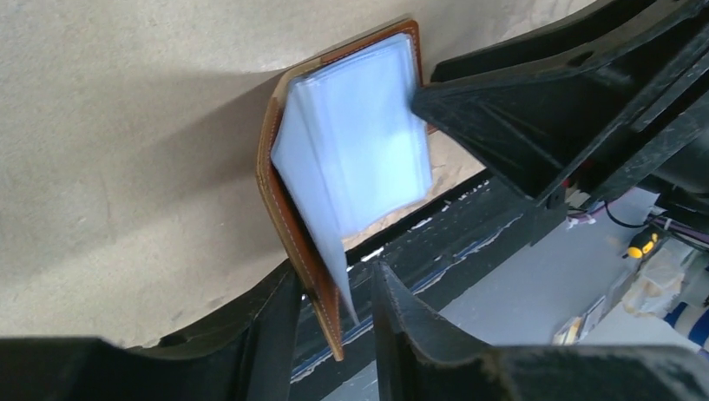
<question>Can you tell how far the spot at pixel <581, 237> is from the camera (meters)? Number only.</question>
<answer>0.483</answer>
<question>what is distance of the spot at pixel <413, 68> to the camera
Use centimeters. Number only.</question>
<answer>19.3</answer>
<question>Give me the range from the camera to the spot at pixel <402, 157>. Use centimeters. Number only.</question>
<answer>21.5</answer>
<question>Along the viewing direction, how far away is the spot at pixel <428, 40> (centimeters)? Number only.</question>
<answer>20.7</answer>
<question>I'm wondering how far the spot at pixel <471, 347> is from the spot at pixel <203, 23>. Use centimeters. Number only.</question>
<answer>14.3</answer>
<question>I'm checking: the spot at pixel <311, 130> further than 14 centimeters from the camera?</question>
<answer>yes</answer>
